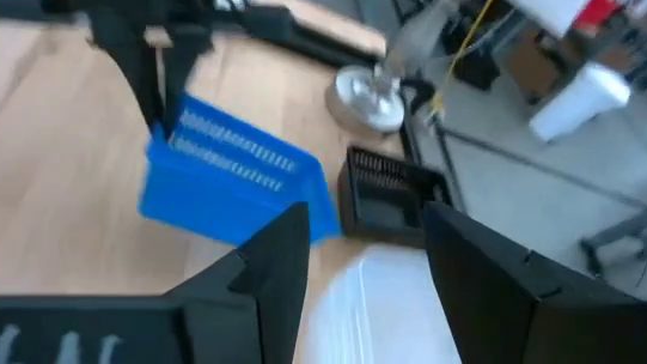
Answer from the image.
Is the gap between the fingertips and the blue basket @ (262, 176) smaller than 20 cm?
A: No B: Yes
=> A
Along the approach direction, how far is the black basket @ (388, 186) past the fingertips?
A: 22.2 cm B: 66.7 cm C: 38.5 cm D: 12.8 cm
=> C
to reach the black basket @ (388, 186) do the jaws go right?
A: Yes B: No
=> A
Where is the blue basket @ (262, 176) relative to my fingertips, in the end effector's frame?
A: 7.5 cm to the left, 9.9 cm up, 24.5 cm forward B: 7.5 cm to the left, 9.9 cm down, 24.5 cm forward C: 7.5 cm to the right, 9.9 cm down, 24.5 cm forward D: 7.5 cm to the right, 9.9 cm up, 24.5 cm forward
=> B
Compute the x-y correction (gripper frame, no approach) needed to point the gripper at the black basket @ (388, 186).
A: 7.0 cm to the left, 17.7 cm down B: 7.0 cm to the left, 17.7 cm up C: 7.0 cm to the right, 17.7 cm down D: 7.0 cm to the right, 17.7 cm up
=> C
